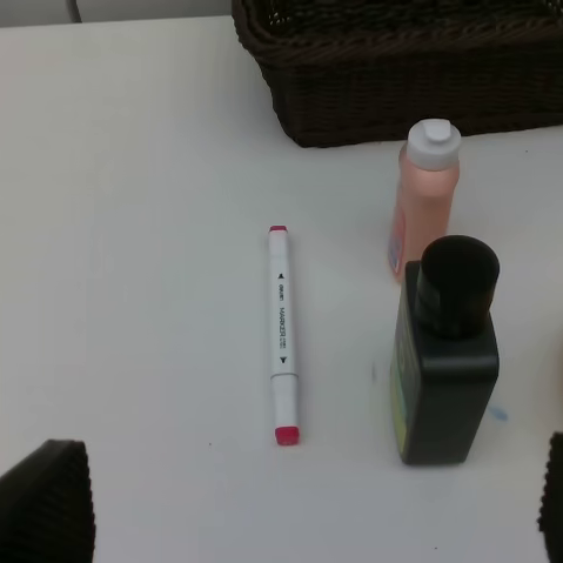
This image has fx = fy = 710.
How far from the tips of my gripper is the marker at 280,333, in m?

0.292 m

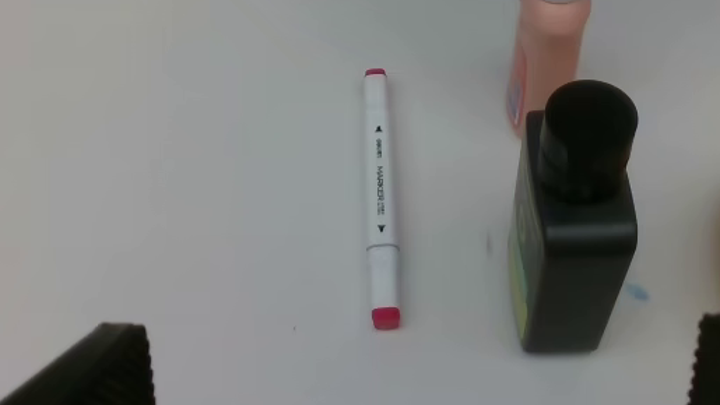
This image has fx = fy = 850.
How far from the tips of my gripper is the marker at 378,199, in m?

0.291 m

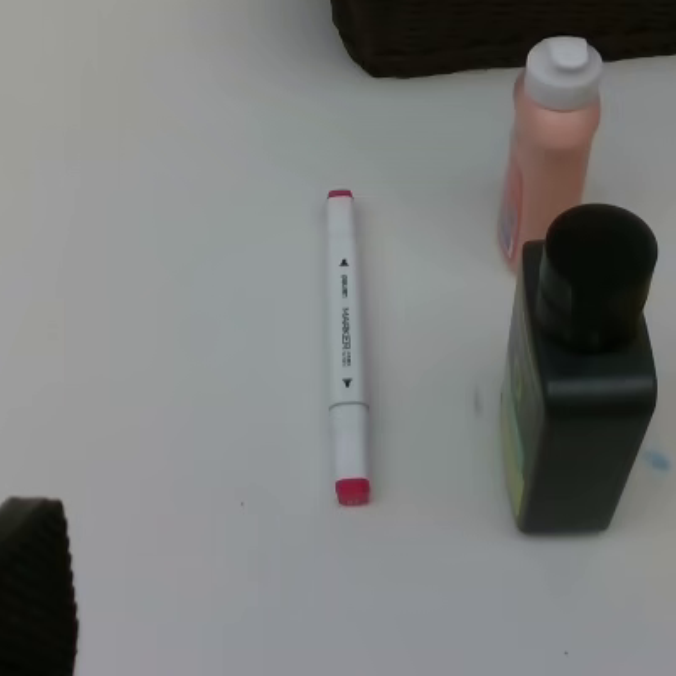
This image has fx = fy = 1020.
How far from the tips of my gripper is the pump bottle at 582,371, in m?

0.187 m

